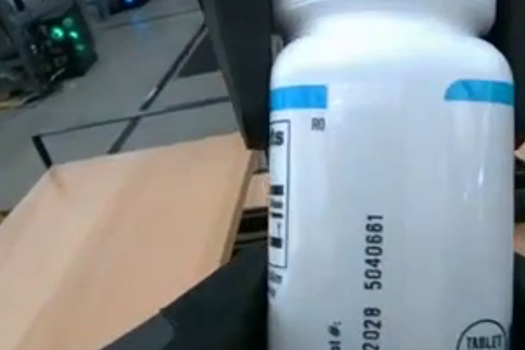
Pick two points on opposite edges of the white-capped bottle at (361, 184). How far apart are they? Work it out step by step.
True size ≈ 3.4 cm
Opposite edges: (272, 184), (512, 186)
Size in the image = √((512 − 272)² + (186 − 184)²) = 240 px
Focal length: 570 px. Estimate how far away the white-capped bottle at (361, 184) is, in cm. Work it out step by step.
Distance from the camera = focal length × true size / size in the image = 570 × 3.4 / 240 = 8.1 cm
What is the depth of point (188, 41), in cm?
465.1
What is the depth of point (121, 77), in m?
4.136
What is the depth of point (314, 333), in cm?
7.8
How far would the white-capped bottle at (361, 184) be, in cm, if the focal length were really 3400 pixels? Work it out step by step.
Distance from the camera = focal length × true size / size in the image = 3400 × 3.4 / 240 = 48.2 cm
